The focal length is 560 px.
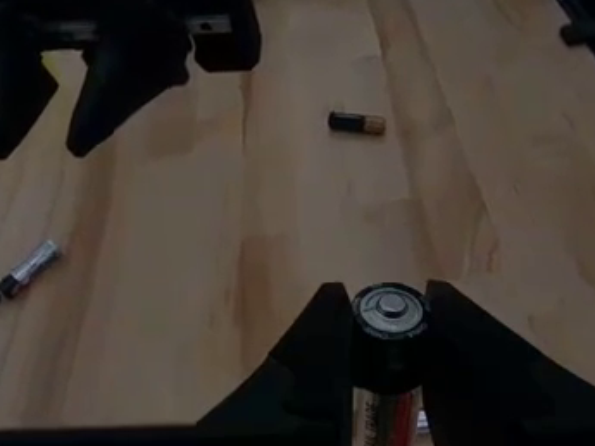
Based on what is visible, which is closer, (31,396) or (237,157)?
(31,396)

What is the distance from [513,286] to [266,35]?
1.247 feet

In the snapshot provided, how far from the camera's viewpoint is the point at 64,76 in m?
0.599

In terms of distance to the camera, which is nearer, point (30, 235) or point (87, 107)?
point (87, 107)

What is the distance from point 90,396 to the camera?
36.3 cm

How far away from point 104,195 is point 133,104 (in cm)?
20.6

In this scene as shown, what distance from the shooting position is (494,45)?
52.6cm

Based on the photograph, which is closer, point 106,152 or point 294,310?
point 294,310

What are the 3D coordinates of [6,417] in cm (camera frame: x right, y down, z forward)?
(-18.2, 12.2, 36.5)

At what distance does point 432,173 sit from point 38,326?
31.0 centimetres

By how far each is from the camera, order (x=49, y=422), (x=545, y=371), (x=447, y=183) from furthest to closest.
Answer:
(x=447, y=183), (x=49, y=422), (x=545, y=371)

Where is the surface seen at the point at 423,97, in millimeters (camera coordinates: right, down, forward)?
(114, -113, 494)

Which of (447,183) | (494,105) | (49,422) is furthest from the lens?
(494,105)

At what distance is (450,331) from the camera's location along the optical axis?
0.265ft

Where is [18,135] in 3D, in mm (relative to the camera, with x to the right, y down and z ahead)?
(-144, -46, 299)

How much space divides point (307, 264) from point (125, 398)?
0.480 feet

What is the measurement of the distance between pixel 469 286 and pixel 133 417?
229 millimetres

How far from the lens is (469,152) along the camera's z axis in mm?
443

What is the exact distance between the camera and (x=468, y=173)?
1.410ft

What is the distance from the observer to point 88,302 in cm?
41.1

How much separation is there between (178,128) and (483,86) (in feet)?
0.919

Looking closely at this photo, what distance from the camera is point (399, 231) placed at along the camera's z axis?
15.96 inches

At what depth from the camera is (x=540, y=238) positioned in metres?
0.381
